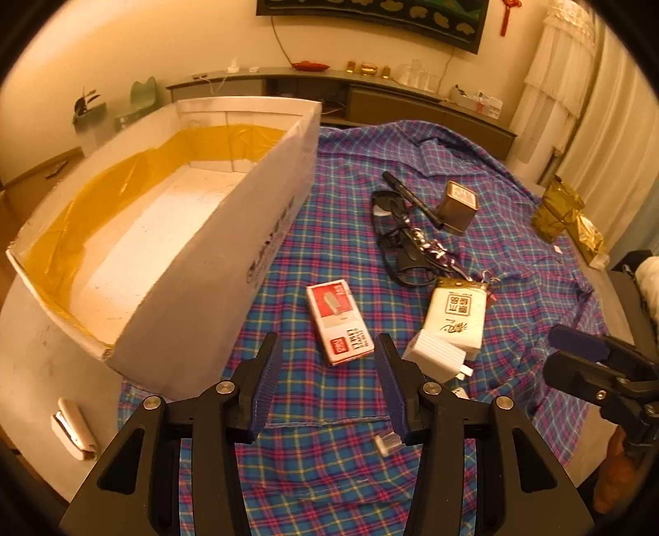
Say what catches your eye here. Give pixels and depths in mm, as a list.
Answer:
- staple box (339, 323): 201 mm
- cream packet (455, 313): 188 mm
- small tube (387, 443): 154 mm
- white charger (432, 354): 168 mm
- empty white carton (214, 230): 117 mm

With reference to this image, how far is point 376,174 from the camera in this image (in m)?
0.386

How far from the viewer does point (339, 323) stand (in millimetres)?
201

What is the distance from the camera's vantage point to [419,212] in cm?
30.8

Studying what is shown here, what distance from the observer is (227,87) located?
1102 millimetres

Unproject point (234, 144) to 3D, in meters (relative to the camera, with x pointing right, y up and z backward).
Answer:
(-0.129, 0.182, -0.311)

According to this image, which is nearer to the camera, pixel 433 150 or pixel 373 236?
pixel 373 236

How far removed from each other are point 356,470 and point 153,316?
0.540 ft

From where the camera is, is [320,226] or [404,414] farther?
[320,226]

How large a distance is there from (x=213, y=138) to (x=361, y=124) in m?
1.266

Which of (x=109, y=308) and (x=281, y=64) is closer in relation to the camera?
(x=109, y=308)

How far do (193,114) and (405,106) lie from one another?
4.373 feet

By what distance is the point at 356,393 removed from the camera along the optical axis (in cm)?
18.2

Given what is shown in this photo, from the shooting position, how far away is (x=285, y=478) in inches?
4.96

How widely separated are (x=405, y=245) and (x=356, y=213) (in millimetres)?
90

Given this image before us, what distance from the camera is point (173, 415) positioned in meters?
0.062

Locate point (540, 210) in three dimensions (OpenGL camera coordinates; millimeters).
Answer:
(412, 122, -346)

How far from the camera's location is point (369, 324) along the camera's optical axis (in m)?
0.221
